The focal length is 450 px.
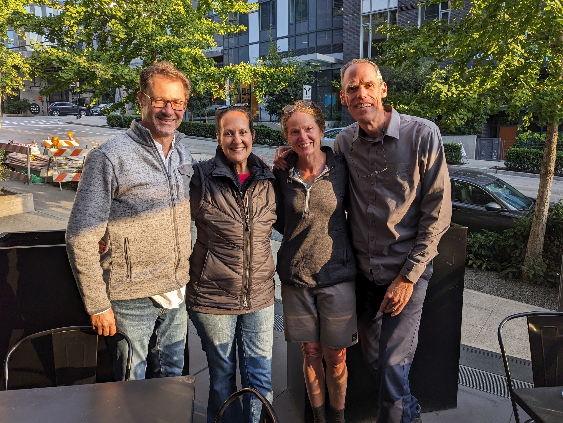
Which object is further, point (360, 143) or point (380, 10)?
point (380, 10)

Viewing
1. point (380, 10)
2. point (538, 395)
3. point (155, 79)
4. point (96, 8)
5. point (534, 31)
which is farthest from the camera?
point (380, 10)

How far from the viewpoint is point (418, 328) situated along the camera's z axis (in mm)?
2799

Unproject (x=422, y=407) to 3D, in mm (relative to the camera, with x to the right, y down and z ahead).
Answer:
(958, 1326, 3053)

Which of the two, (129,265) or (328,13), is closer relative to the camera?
(129,265)

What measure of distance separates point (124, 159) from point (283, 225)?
982 mm

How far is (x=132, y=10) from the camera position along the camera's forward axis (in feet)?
27.3

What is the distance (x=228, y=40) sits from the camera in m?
36.0

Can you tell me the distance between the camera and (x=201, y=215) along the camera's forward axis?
2428mm

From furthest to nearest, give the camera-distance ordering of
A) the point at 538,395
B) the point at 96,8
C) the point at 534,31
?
the point at 96,8 > the point at 534,31 > the point at 538,395

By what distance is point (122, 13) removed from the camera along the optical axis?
8.34 metres

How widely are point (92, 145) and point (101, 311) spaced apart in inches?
532

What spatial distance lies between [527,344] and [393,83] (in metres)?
20.6

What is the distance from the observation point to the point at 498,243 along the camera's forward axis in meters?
6.73

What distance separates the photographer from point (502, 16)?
17.3ft

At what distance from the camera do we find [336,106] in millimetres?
30734

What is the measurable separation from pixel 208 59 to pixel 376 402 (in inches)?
330

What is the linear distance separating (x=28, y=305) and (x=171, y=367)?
94cm

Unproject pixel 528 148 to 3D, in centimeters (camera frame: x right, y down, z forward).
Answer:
(1039, -263, 1894)

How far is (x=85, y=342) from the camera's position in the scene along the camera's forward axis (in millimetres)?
2502

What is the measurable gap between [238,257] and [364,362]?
1.22 meters

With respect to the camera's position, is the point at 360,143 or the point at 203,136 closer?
the point at 360,143

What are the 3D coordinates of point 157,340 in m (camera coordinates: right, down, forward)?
(-0.72, 0.74, 2.59)
